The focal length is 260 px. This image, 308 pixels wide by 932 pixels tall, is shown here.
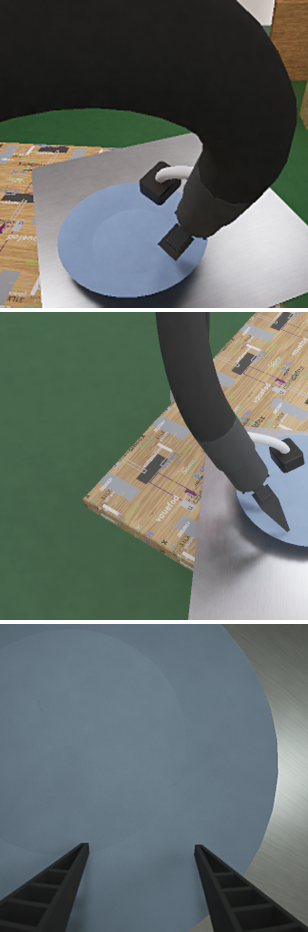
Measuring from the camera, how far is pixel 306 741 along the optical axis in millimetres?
181

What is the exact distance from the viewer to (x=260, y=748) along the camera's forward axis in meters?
0.137

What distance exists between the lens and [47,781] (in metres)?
0.118

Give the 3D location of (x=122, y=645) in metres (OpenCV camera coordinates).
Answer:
(-0.018, -0.082, 0.145)

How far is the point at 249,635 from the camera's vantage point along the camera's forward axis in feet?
0.617

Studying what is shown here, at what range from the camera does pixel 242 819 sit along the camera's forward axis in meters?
0.127

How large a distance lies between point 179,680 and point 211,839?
9.3 centimetres

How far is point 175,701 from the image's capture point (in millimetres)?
147

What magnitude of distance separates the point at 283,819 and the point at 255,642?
0.144 m

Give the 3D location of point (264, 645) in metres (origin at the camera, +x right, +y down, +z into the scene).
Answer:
(0.098, -0.114, 0.191)

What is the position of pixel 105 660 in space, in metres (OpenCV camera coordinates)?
(-0.028, -0.069, 0.140)

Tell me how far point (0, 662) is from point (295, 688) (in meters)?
0.221

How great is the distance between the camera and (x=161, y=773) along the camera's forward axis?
13.6 cm

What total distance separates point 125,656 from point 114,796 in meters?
0.084

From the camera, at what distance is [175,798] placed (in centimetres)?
13.4

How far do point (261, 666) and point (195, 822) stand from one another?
0.140 meters

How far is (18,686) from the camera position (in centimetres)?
12.2
